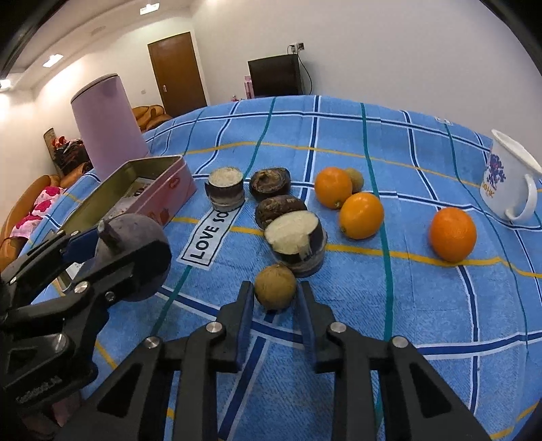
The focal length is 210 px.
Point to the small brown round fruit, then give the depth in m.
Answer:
[275,287], 0.116 m

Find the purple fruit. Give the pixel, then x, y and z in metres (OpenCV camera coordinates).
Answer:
(138, 230), at (-0.070, -0.002, 0.092)

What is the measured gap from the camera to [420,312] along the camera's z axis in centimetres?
10.9

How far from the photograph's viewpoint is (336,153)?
25.7 centimetres

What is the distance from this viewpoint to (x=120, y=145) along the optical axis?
11.91 inches

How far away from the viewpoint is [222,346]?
0.07 metres

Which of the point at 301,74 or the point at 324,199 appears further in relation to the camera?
the point at 301,74

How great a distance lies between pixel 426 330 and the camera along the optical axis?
98 millimetres

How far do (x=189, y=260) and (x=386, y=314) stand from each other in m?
0.16

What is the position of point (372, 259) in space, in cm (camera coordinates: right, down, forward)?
(7.6, 1.9, 14.6)

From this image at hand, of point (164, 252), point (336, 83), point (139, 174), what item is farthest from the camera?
point (336, 83)

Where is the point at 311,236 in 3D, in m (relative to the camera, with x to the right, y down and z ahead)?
(0.022, 0.001, 0.119)

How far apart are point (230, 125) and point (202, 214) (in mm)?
202

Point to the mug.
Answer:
(508, 180)

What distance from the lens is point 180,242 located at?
0.18 metres

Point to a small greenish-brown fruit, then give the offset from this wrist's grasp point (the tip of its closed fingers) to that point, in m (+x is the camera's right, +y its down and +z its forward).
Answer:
(356,179), offset (0.083, -0.092, 0.067)

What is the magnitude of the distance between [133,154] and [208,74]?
387.3 centimetres

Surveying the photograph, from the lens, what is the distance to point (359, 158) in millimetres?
247

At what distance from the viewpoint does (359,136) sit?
265mm

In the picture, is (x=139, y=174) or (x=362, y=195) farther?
(x=139, y=174)

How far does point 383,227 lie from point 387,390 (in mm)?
142

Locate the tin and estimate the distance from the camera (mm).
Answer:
[152,193], 182 mm
